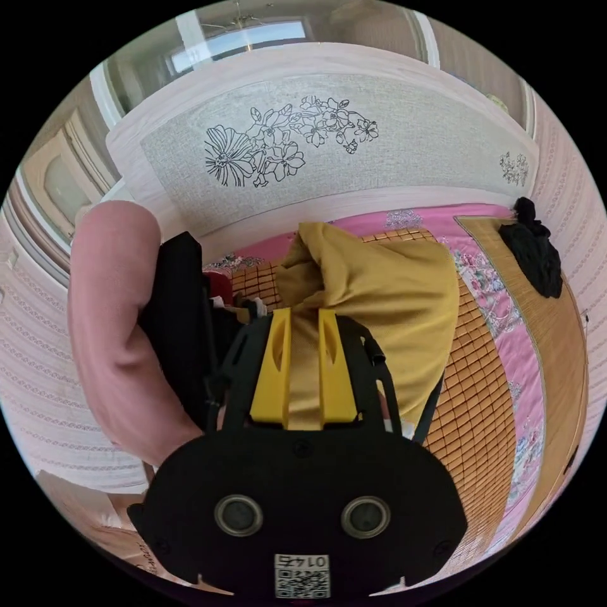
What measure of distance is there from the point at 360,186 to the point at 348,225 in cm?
9.7

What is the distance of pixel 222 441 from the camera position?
0.145ft

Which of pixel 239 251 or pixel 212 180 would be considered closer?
pixel 212 180

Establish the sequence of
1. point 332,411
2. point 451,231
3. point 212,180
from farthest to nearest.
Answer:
1. point 451,231
2. point 212,180
3. point 332,411

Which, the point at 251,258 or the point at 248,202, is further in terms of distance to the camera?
the point at 251,258

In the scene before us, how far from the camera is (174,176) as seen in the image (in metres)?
0.234

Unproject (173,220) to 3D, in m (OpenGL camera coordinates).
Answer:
(-0.298, 0.202, -0.306)

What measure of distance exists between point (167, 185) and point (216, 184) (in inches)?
4.36

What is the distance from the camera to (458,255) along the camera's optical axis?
12.91 inches

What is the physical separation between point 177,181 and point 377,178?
42.5 centimetres

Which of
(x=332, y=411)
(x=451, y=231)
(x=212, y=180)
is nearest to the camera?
(x=332, y=411)

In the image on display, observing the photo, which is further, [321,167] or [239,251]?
[239,251]

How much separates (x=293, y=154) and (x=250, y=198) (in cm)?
12.6

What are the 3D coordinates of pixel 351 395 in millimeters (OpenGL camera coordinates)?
(19, -34, -65)

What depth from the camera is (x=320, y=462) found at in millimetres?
40

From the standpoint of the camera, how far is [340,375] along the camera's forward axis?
7.3 centimetres

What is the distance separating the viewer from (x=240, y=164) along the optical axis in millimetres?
260

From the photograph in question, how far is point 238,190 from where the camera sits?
30.0cm

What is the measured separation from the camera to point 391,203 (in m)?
0.365

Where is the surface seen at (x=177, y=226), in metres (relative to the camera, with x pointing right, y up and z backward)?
(-0.294, 0.191, -0.321)

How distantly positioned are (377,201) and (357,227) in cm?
8.6

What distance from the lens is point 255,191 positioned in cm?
31.1

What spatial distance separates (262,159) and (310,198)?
0.130 metres
